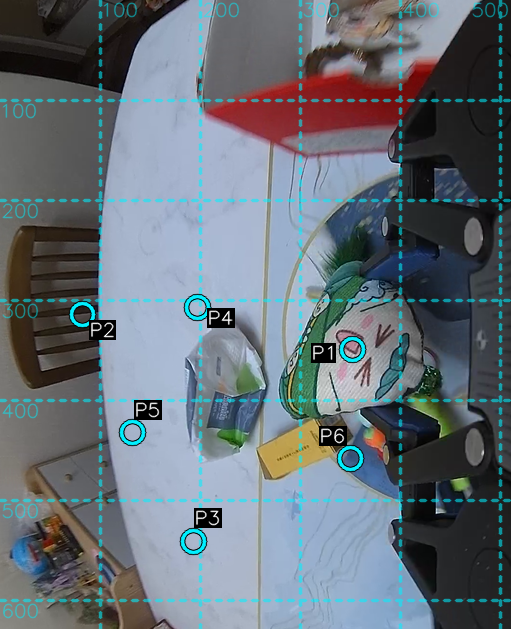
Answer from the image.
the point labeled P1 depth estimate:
5 in
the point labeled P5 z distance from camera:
19 in
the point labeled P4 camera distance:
14 in
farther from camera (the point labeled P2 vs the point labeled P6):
the point labeled P2
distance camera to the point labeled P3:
17 in
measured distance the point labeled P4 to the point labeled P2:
32 in
